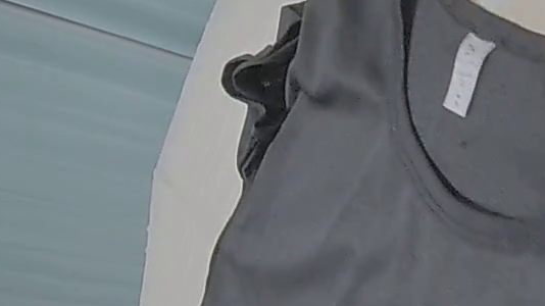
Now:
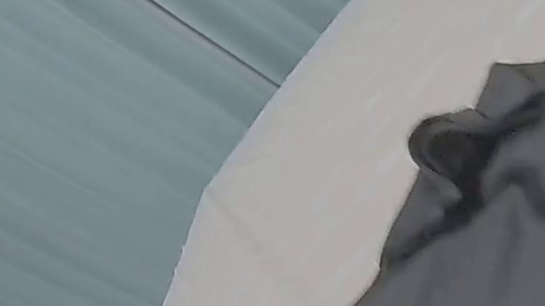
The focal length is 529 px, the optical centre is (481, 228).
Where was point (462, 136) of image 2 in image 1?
[261, 67]
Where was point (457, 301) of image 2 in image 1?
[278, 183]
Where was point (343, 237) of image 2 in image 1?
[231, 167]
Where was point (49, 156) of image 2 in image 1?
[7, 185]
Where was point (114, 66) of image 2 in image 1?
[41, 84]
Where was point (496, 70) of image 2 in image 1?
[284, 11]
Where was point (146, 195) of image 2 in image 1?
[105, 193]
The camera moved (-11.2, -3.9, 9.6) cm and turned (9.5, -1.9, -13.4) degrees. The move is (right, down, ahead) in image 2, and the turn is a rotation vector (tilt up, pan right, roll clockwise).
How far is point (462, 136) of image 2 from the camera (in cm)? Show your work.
Match in image 1: (261, 67)
Lens distortion: too large to triangulate
Estimated depth ≈ 28.7 cm
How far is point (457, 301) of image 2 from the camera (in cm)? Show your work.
Match in image 1: (278, 183)
Lens distortion: too large to triangulate
Estimated depth ≈ 26.0 cm
